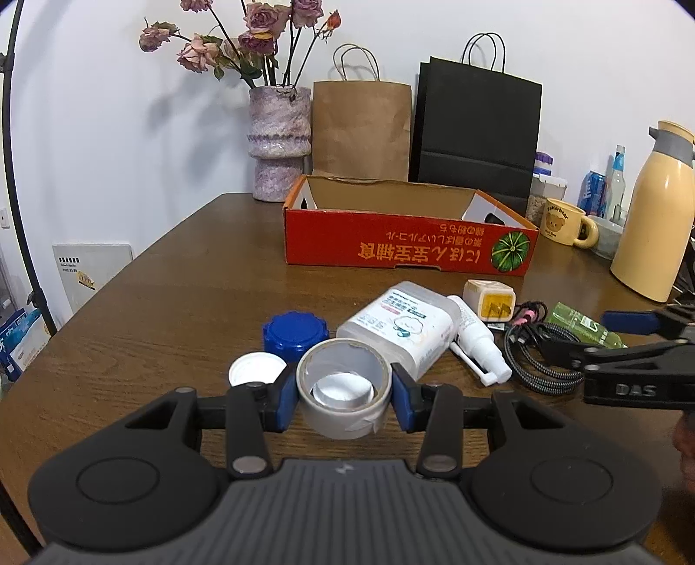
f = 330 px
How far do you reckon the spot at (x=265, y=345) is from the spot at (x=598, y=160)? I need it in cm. Around 94.8 centimetres.
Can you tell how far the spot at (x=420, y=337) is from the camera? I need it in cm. Around 21.2 centimetres.
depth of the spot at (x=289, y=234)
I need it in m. Around 0.367 metres.
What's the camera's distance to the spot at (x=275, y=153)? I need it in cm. Around 57.3 centimetres.
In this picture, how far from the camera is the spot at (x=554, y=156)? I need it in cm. Around 65.6 centimetres.
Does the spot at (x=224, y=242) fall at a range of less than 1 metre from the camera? Yes.
